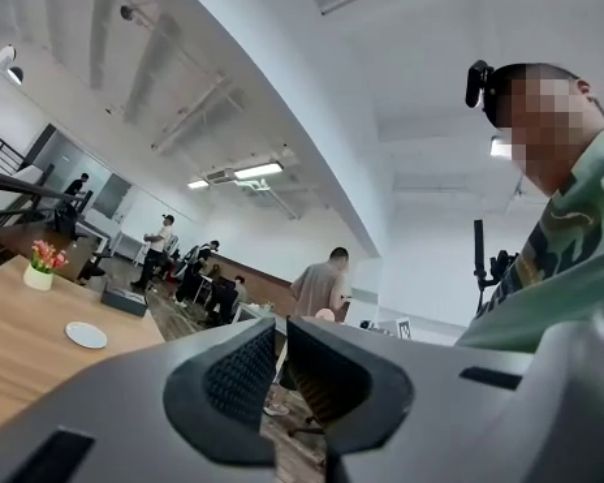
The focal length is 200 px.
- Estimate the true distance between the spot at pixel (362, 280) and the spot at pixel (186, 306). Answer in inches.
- Roughly 141.6 inches in a straight line.
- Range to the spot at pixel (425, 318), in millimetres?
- Depth: 2387 millimetres.
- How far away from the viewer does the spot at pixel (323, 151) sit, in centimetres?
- 130.0 centimetres from the camera.
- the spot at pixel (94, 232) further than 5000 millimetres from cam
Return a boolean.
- false
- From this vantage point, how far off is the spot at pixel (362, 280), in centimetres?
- I'd estimate 280.4 centimetres.
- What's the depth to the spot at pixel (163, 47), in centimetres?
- I'd say 169.3 centimetres.
